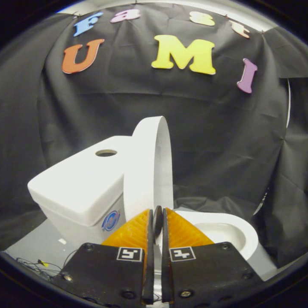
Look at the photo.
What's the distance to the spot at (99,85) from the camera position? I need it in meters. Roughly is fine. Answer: The camera is 0.78 meters from the spot at (99,85).
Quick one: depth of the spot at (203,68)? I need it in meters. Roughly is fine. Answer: 0.69 meters, roughly.
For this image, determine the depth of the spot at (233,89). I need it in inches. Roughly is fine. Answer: The camera is 30 inches from the spot at (233,89).
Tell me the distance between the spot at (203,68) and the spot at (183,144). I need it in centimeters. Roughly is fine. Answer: Straight line: 64 centimeters.
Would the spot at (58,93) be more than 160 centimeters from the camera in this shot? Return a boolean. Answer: False
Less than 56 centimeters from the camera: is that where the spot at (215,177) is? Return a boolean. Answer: False
